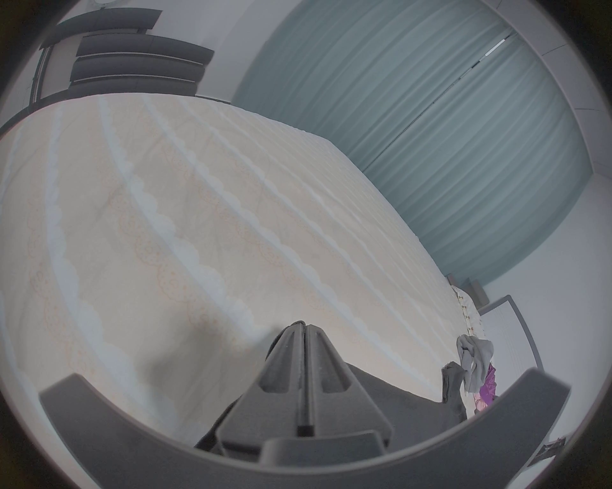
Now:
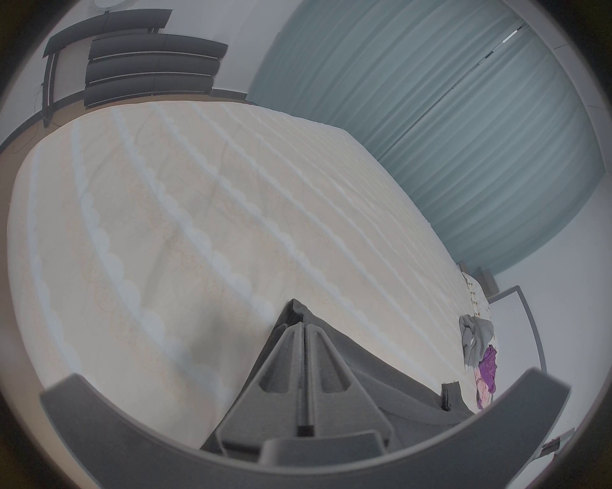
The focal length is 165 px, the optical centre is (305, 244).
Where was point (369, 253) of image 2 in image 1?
[356, 285]
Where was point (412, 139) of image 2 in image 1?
[398, 151]
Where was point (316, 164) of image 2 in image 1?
[288, 167]
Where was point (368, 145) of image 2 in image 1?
[353, 157]
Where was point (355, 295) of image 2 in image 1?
hidden
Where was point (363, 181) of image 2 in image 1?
[348, 190]
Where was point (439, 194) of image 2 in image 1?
[425, 206]
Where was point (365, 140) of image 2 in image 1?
[349, 151]
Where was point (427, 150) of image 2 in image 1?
[413, 161]
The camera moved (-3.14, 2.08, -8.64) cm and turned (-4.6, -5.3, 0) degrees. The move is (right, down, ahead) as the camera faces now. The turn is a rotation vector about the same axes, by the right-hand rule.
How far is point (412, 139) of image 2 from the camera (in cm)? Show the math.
Match in image 1: (398, 151)
Lens distortion: too large to triangulate
Depth ≈ 102.5 cm
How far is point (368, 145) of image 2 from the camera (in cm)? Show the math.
Match in image 1: (353, 157)
Lens distortion: too large to triangulate
Depth ≈ 120.7 cm
